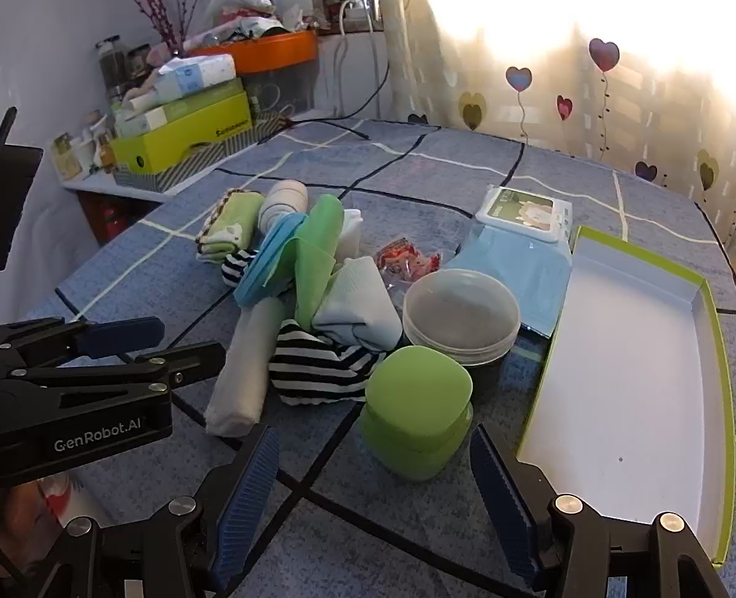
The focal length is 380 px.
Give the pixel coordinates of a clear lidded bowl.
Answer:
(463, 309)

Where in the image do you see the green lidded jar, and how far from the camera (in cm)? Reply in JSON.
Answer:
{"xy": [415, 405], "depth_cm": 16.7}

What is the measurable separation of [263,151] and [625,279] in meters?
0.576

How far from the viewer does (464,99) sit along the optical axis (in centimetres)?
62.5

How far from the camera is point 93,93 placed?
0.805 m

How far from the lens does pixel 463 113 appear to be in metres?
0.643

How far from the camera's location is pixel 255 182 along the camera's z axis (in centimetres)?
50.8

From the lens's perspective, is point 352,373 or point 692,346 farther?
point 692,346

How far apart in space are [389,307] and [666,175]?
2.176 ft

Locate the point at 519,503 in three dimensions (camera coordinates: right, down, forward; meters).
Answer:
(0.035, 0.046, 0.072)

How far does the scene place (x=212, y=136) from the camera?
2.188ft

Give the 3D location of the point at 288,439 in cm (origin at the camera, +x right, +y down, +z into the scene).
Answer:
(-4.9, 8.7, 21.8)

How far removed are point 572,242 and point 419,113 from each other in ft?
1.513

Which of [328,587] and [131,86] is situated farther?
[131,86]

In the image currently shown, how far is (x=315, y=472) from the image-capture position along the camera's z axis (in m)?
0.202

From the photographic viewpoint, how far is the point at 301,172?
1.698 ft

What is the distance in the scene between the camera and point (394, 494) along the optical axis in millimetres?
189

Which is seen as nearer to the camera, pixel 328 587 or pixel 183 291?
pixel 328 587

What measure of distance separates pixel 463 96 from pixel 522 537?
0.724 metres

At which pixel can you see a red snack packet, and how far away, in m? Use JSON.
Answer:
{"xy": [403, 258], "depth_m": 0.299}
